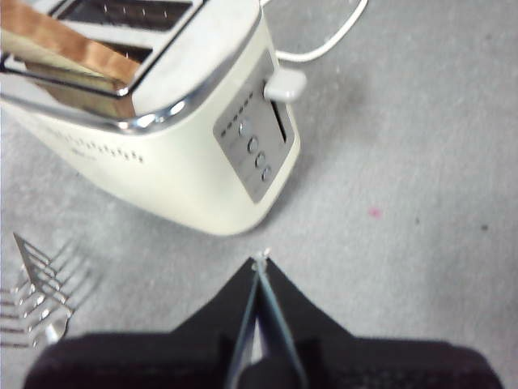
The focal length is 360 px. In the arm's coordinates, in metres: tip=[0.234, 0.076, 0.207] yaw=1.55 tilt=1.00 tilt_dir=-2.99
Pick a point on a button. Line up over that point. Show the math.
Button: pixel (252, 143)
Where the gripper would land: (327, 365)
Offset right in the image ≈ -0.033 m
Offset up in the image ≈ 0.143 m
Image right, in the arm's axes = (cos(yaw), sin(yaw)) = (cos(1.55), sin(1.55)) = (0.021, 1.000)
Image up, in the arm's axes = (-sin(yaw), cos(yaw)) = (-1.000, 0.021)
Move = offset right × image right + offset up × image up = -0.033 × (0.021, 1.000) + 0.143 × (-1.000, 0.021) = (-0.144, -0.030) m
Goal = tip + move = (0.234, 0.076) + (-0.144, -0.030) = (0.090, 0.046) m
Length of the move = √((-0.144)² + (-0.030)²) = 0.147 m
Lined up before moving (within 0.02 m)? 0.147 ≥ 0.02, so no
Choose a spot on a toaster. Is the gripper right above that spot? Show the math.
Toaster: pixel (193, 141)
Where the gripper would land: (327, 365)
Offset right in the image ≈ -0.060 m
Offset up in the image ≈ 0.112 m
Image right, in the arm's axes = (cos(yaw), sin(yaw)) = (cos(1.55), sin(1.55)) = (0.021, 1.000)
Image up, in the arm's axes = (-sin(yaw), cos(yaw)) = (-1.000, 0.021)
Move = offset right × image right + offset up × image up = -0.060 × (0.021, 1.000) + 0.112 × (-1.000, 0.021) = (-0.113, -0.058) m
Goal = tip + move = (0.234, 0.076) + (-0.113, -0.058) = (0.121, 0.018) m
Length of the move = √((-0.113)² + (-0.058)²) = 0.127 m
Lined up (within 0.02 m)? 0.127 ≥ 0.02, so no
